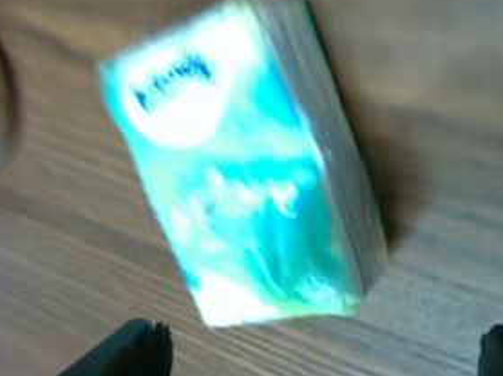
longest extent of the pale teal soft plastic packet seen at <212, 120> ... 71mm
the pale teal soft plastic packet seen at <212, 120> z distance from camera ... 131mm
